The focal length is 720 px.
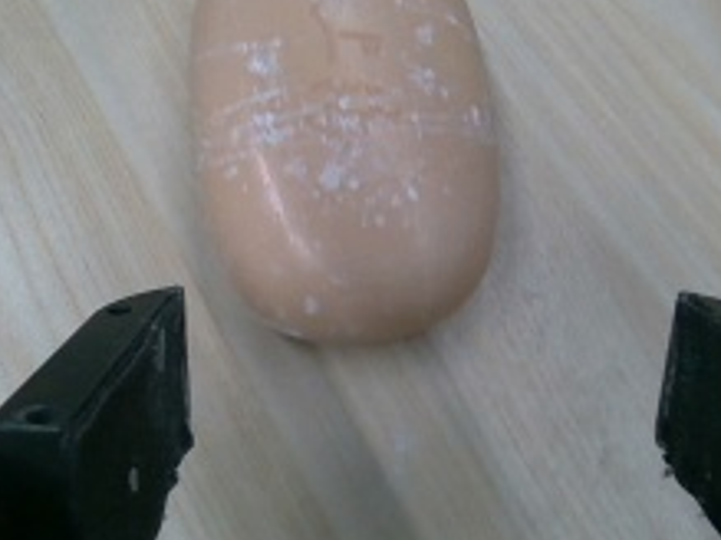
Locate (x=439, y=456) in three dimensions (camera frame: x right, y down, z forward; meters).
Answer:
(0.016, 0.037, 0.142)

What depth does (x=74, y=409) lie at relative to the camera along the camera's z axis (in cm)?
6.5

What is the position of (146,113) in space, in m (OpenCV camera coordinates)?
(-0.046, -0.034, 0.154)

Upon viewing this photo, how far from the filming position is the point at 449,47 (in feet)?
0.449

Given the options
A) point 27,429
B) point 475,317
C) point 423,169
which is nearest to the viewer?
point 27,429

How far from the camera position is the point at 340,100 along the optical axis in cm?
12.9

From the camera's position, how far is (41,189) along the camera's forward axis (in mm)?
148

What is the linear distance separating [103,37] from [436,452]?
4.50 inches

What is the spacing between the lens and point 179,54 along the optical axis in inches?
6.25

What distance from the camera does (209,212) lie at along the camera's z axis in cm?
13.1

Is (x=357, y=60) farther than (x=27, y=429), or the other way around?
(x=357, y=60)

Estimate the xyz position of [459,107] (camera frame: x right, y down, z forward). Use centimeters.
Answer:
(1.8, -3.0, 13.3)

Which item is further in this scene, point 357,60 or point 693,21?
point 693,21

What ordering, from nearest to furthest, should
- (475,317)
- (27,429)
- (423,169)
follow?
(27,429) → (423,169) → (475,317)

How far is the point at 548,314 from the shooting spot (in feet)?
0.497

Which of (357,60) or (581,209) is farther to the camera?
(581,209)

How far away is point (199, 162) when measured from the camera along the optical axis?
0.434ft

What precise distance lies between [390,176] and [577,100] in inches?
2.47

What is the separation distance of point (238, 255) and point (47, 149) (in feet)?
0.177

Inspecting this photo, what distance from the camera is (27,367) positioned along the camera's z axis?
0.138m

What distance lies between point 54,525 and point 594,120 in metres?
0.140

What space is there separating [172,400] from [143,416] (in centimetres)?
1.0

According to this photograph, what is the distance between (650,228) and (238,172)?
0.091m
